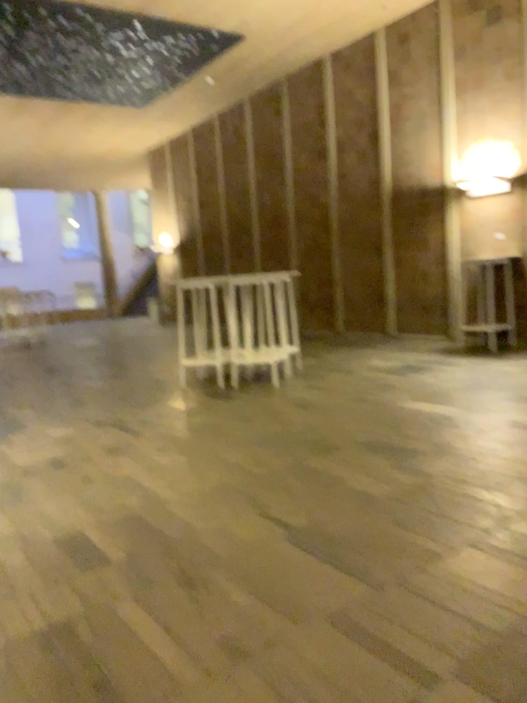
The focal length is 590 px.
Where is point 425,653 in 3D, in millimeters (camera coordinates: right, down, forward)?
(481, 913, 1740)

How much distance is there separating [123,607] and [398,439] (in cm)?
221

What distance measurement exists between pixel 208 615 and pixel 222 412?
2.82 meters

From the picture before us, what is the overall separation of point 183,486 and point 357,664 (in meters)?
1.69

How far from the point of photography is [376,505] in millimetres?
2812

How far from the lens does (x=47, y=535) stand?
8.87 ft

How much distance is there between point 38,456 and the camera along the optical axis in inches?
154

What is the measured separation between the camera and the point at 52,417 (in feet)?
16.2

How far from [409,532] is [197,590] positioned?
0.93 metres

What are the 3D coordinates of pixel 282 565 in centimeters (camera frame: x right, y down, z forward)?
(8, 87, 231)

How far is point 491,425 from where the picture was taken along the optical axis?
3.96 metres

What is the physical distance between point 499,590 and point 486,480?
1.05 metres

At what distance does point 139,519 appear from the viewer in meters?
2.83

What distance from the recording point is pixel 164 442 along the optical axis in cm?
409

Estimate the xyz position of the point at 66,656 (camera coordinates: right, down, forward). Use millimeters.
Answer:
(-611, 972, 1836)

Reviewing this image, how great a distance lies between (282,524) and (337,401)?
2.30 metres

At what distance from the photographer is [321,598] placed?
2059mm

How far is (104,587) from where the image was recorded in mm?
2219
